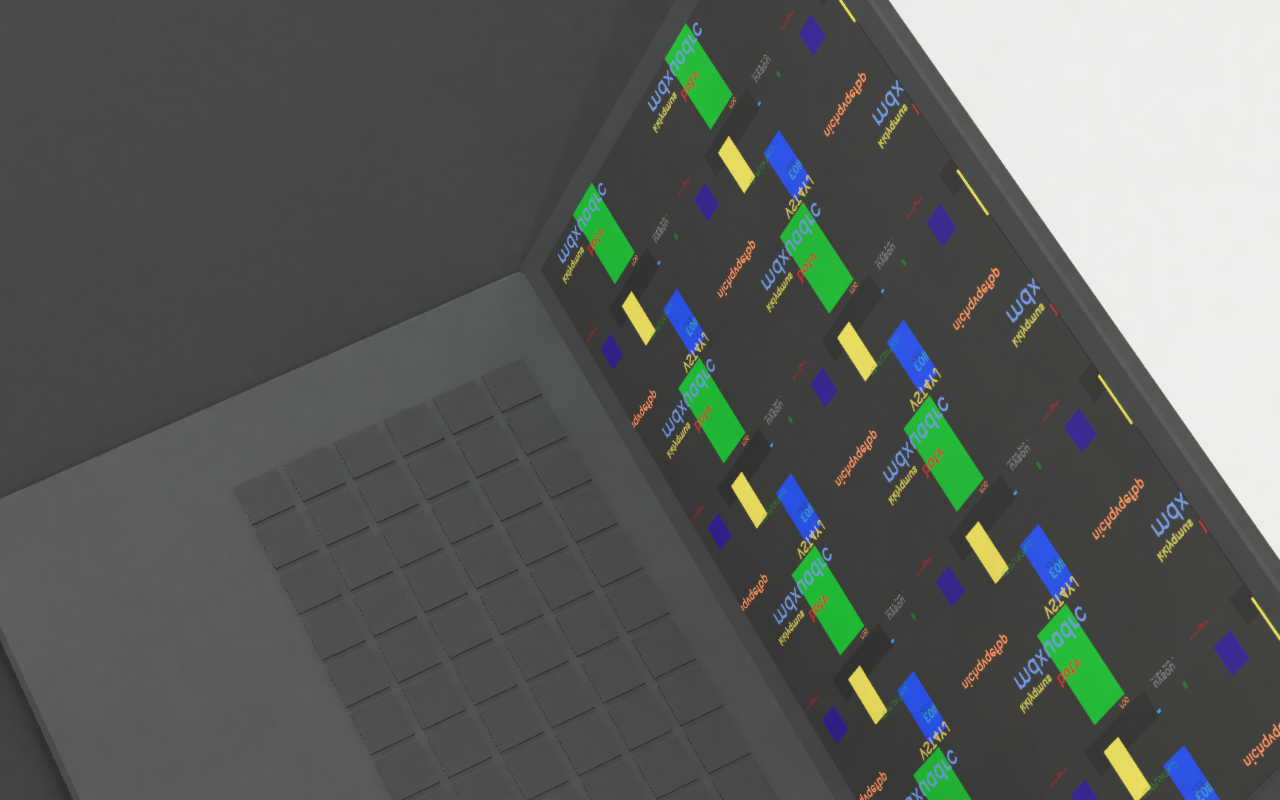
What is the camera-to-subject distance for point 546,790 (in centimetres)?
94.6

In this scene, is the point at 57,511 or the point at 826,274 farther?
the point at 57,511

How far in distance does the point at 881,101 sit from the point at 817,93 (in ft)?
0.096

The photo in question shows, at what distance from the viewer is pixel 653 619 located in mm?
976

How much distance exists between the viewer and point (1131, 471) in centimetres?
82.0

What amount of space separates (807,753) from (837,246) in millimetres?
171

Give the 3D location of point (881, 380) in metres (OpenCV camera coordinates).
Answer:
(0.075, -0.006, 0.898)

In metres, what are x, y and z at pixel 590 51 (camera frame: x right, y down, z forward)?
(-0.019, -0.133, 1.105)

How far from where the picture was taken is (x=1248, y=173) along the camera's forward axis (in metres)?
1.825

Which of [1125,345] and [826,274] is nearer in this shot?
[1125,345]

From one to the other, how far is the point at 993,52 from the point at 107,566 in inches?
39.88

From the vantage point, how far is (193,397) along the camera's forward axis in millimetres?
1031

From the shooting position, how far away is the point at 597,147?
3.273 feet

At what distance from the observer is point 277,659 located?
96.9cm

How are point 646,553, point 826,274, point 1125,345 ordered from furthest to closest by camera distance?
point 646,553 → point 826,274 → point 1125,345

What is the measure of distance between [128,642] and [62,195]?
191 mm

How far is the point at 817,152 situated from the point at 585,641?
0.611 ft

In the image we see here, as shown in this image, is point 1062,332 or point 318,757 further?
point 318,757

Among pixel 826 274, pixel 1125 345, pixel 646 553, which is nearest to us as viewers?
pixel 1125 345

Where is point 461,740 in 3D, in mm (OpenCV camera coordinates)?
(-59, 112, 955)

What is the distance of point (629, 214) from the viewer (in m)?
0.988

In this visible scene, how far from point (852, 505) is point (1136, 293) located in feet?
2.959

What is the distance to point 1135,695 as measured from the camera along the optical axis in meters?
0.832
